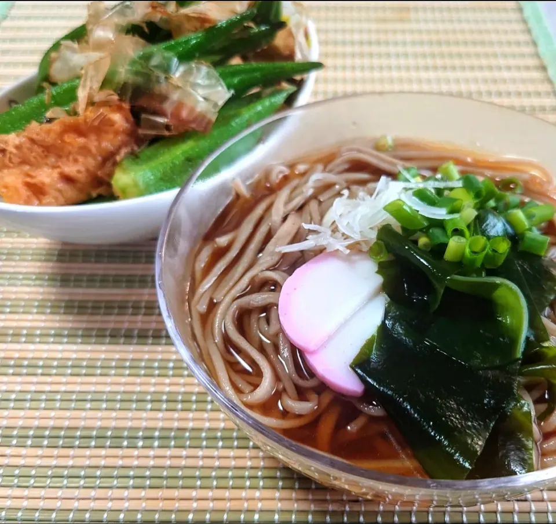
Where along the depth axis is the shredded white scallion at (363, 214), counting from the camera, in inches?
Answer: Depth: 11.7 inches.
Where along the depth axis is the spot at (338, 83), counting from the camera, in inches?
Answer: Depth: 16.9 inches.
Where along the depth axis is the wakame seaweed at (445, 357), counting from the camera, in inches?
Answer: Depth: 10.3 inches.
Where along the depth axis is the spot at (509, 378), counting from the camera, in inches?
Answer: Depth: 10.1 inches.
